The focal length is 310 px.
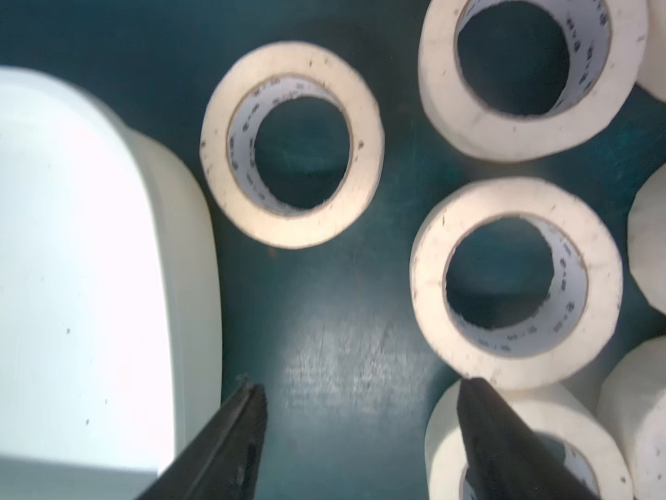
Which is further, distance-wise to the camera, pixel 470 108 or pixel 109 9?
pixel 109 9

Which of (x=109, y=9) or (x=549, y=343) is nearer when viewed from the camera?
(x=549, y=343)

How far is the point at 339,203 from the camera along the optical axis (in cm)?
19.1

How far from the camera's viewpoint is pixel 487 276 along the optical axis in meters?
0.216

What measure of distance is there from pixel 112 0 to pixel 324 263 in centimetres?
24.4

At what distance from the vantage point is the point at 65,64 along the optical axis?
24.9cm

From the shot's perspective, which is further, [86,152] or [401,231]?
[86,152]

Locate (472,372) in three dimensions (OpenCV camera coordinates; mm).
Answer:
(87, 70, 190)

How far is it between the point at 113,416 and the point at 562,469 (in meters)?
0.326

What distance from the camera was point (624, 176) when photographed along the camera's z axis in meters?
0.194

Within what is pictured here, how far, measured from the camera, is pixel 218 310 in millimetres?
232

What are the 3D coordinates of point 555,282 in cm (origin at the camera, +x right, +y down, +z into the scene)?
(15.3, 2.1, 20.6)

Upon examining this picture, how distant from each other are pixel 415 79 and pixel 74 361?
1.120ft

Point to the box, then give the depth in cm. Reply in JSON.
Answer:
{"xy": [194, 233], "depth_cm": 20.3}

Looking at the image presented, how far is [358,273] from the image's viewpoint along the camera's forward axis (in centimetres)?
23.1

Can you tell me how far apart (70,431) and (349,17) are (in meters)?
0.385

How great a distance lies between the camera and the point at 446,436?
0.198 metres

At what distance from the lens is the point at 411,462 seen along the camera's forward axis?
242 mm
